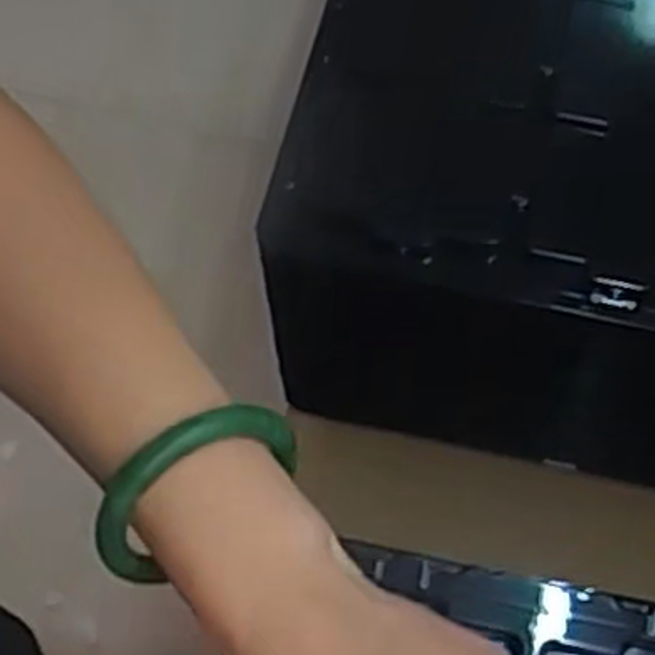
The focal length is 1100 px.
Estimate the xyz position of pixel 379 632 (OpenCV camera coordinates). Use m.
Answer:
(0.018, 0.105, 0.378)

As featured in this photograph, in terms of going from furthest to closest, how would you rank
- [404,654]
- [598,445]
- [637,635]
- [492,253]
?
[598,445]
[492,253]
[637,635]
[404,654]

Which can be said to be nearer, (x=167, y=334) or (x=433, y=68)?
(x=167, y=334)

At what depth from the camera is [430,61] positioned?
0.582 metres

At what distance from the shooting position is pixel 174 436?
1.244 feet

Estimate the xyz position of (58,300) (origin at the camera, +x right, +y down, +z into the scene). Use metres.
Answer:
(-0.094, -0.009, 0.396)

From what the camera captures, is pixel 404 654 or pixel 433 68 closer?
pixel 404 654

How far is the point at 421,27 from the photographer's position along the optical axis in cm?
58.9

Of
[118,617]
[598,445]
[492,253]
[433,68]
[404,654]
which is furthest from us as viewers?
[118,617]

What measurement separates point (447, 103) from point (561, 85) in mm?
58

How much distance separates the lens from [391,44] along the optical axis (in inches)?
23.13

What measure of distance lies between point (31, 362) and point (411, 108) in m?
0.254

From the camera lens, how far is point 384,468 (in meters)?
0.685

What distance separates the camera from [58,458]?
1496mm

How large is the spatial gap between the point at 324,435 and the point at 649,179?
264mm

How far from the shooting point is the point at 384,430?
2.240ft

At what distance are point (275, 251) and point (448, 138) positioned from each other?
0.104 meters

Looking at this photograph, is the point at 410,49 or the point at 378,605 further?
the point at 410,49

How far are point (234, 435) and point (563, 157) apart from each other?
0.239 metres

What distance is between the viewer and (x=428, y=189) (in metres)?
0.533

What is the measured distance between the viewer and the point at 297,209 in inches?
21.26

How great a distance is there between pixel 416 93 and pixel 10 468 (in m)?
1.081

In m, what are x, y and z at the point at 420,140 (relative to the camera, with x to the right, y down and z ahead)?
(0.047, -0.093, 0.552)
